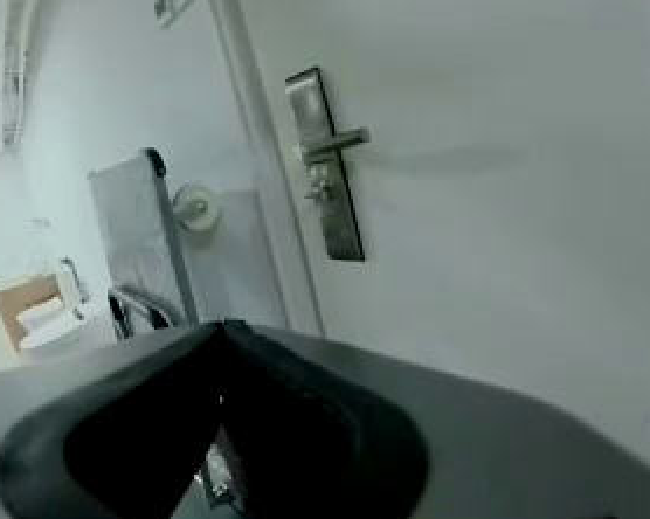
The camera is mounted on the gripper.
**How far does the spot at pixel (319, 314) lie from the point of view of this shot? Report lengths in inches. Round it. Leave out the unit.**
30

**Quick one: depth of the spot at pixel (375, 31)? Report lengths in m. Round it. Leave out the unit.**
0.43

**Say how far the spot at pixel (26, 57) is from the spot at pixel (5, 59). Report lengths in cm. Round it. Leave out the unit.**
19

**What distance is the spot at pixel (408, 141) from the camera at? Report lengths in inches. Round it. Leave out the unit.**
19

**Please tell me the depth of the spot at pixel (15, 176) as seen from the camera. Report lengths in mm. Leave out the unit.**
4074

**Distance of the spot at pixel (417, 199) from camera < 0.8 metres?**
Yes.

